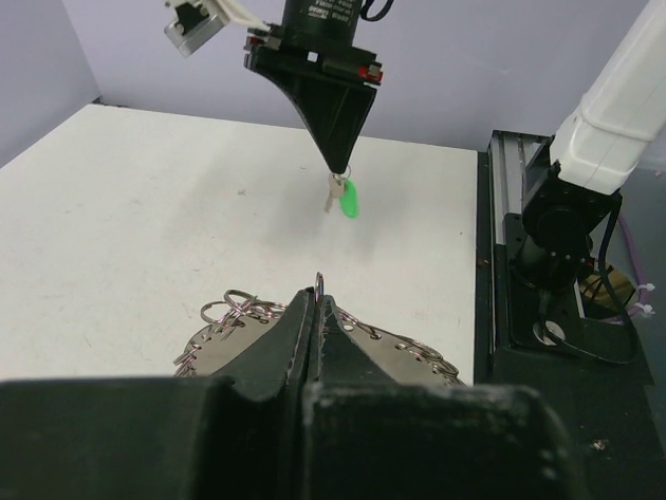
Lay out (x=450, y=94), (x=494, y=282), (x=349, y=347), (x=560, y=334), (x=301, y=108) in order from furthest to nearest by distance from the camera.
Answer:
(x=450, y=94) > (x=494, y=282) > (x=560, y=334) > (x=301, y=108) > (x=349, y=347)

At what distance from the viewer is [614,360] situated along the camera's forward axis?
0.392 meters

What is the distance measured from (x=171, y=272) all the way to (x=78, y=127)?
413 mm

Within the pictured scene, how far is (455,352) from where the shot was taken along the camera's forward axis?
0.401 metres

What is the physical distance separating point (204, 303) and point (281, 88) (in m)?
0.243

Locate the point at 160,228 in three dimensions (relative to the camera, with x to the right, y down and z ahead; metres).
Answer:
(-0.220, -0.027, 0.526)

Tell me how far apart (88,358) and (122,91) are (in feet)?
1.930

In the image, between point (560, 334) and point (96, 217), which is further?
point (96, 217)

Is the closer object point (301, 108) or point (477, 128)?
point (301, 108)

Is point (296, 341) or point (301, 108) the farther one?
point (301, 108)

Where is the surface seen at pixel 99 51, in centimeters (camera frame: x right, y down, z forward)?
(-41.8, -35.6, 73.7)

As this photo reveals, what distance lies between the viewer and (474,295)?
1.476 ft

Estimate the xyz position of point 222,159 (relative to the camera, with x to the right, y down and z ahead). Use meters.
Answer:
(-0.169, -0.139, 0.633)

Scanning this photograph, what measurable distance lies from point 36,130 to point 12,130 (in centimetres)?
4.3

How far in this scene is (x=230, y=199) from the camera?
56.6 cm

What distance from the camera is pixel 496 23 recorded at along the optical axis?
0.568m

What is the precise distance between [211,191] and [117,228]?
0.130m

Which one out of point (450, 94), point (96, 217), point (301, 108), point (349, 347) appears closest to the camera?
point (349, 347)

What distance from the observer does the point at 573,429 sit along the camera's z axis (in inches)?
13.72

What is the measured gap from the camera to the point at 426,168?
24.19 inches

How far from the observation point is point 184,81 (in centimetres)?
74.2

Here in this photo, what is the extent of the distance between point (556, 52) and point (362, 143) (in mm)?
297

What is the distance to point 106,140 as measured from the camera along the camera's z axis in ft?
2.211
